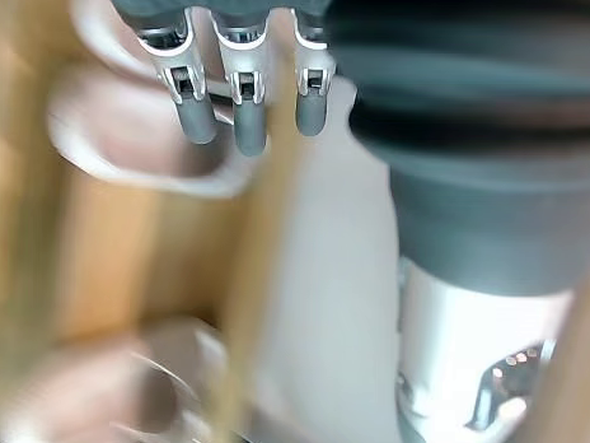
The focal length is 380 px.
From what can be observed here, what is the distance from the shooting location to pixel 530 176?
71mm

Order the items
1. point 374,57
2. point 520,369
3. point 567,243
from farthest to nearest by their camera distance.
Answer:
point 520,369, point 567,243, point 374,57

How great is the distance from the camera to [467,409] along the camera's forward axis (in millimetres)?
141

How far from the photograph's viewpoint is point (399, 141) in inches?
2.74

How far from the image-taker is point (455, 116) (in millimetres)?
67

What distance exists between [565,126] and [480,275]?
0.044m

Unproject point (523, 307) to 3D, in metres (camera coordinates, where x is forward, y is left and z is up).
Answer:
(0.110, -0.061, -0.023)

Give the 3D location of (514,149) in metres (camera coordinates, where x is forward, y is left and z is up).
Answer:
(0.070, -0.038, 0.013)

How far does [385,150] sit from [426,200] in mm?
22

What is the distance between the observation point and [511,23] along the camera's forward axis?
0.181 ft

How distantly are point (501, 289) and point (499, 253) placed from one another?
0.047 ft

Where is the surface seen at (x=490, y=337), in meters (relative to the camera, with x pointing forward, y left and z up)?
(0.119, -0.057, -0.034)

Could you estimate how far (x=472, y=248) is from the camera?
0.096 metres

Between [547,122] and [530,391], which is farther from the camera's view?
[530,391]

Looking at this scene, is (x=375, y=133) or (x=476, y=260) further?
(x=476, y=260)

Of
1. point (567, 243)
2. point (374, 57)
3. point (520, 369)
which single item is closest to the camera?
point (374, 57)

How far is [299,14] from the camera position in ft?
0.258

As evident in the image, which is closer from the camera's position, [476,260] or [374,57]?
[374,57]

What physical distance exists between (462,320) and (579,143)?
0.059 m

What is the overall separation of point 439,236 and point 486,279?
0.018 metres

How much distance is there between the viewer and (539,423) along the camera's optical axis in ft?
1.223

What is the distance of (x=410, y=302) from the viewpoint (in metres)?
0.122

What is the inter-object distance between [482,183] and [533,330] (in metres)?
0.072
